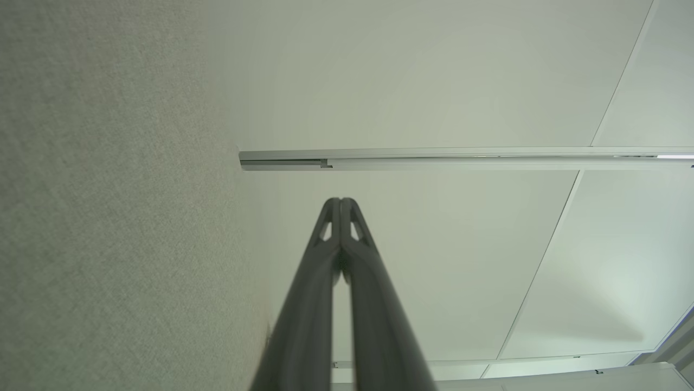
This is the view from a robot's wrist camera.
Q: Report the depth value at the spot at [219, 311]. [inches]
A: The camera is 12.7 inches from the spot at [219, 311].
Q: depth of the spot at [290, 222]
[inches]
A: Somewhere near 35.2 inches.
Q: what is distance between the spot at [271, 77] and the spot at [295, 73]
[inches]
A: They're about 2.5 inches apart.
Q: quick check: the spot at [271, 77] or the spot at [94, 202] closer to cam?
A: Closer: the spot at [94, 202]
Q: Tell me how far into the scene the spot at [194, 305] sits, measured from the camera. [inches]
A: About 10.7 inches from the camera.
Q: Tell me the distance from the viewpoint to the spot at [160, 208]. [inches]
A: The depth is 8.9 inches.
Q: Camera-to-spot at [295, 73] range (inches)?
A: Somewhere near 26.2 inches.
